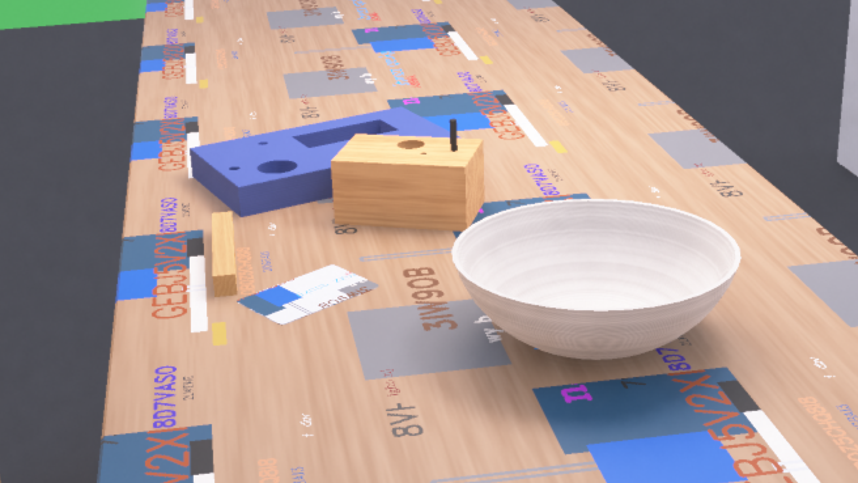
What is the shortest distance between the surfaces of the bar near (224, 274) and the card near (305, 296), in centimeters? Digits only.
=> 0.8
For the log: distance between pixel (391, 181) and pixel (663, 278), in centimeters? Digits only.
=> 23.7
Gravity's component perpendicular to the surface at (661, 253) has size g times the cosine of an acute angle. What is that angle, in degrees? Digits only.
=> 54
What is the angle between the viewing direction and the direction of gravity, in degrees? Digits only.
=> 68
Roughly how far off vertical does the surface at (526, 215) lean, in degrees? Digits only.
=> 20
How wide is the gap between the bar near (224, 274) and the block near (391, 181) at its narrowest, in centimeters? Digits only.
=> 7.9
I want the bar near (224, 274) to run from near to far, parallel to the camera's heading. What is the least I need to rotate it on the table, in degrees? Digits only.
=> 8
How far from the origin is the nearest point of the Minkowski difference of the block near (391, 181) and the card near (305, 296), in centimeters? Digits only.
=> 7.9
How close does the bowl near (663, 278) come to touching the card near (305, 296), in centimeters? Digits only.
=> 8.8
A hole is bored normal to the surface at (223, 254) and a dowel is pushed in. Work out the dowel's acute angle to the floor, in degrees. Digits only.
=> 90
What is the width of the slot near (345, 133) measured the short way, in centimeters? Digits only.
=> 3.8
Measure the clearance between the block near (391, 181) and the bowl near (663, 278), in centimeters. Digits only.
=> 10.3
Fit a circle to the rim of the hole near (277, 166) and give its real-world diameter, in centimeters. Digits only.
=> 3.3
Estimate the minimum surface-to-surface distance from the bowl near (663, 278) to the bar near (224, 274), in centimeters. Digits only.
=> 16.6
